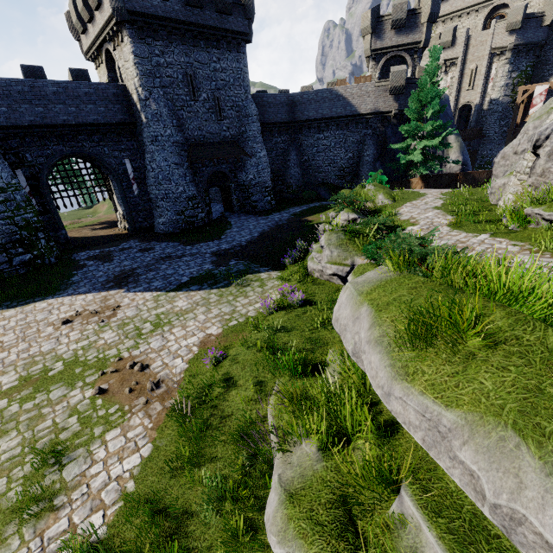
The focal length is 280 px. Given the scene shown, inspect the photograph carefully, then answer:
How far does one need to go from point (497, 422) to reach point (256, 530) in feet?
14.2

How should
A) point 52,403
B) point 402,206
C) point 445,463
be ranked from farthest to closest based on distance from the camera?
point 402,206 > point 52,403 > point 445,463

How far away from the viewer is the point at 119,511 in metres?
5.00

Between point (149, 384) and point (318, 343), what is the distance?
15.6 ft

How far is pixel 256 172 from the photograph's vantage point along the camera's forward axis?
26.8 metres

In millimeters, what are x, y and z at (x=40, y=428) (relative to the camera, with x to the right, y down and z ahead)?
(-5726, 3674, 6699)

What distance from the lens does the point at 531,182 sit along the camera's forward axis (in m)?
10.5

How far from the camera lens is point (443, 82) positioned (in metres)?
38.0

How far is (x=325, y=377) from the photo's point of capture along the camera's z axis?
557 centimetres

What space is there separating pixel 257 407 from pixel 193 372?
242 cm

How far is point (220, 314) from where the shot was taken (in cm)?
1049

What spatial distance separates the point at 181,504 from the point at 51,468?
3073mm

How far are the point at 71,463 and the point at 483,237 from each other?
1278 cm

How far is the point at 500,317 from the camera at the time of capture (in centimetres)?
302

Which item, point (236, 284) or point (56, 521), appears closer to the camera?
point (56, 521)

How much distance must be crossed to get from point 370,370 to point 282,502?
2190 mm

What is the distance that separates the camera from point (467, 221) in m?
11.4

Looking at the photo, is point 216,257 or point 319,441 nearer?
point 319,441

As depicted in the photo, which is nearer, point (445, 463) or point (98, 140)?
point (445, 463)

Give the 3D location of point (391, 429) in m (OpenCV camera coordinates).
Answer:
(1.81, 2.40, 4.33)

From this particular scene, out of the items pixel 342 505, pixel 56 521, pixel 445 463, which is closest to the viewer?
pixel 445 463

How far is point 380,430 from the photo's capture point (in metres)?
4.35

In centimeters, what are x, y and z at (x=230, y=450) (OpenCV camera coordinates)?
(-96, 363, 576)
